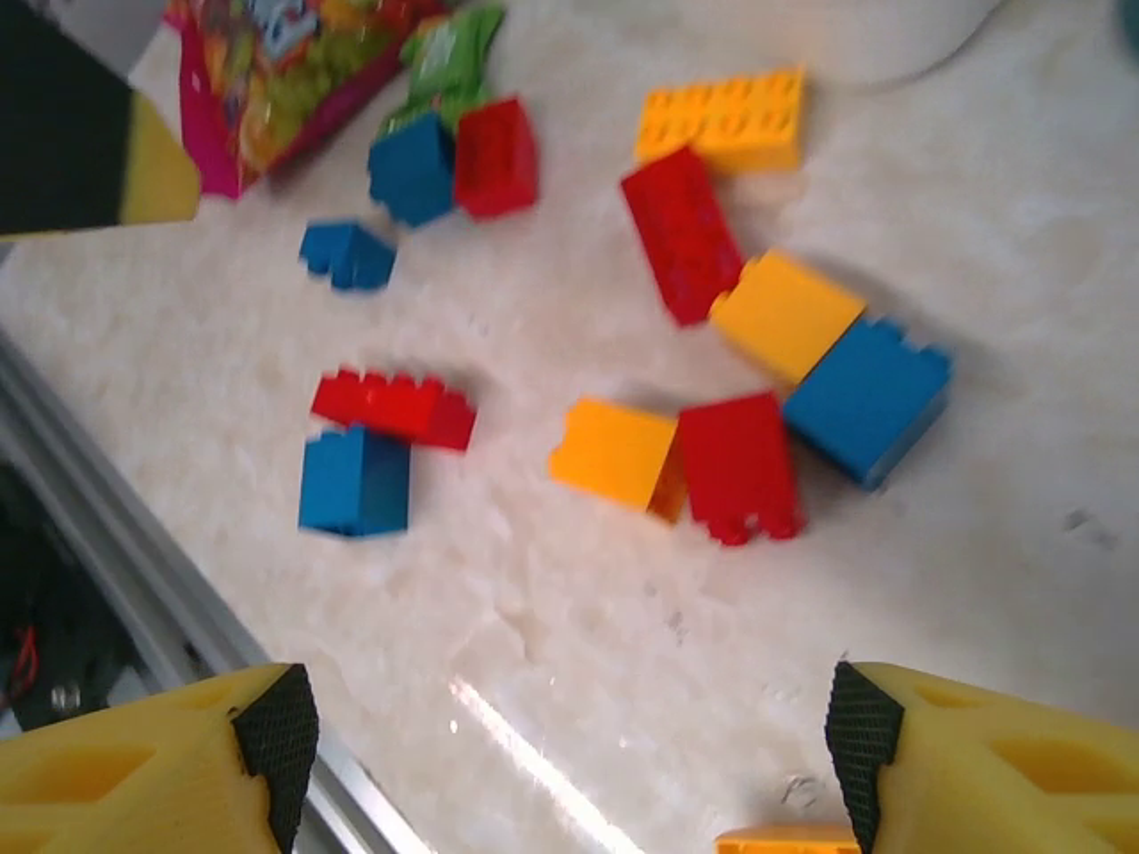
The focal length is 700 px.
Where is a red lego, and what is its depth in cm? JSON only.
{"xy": [678, 217], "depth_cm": 26.2}
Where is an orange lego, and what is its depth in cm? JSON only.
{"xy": [618, 454], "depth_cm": 23.4}
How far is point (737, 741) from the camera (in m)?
0.222
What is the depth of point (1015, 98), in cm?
24.3
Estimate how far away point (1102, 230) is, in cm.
22.0
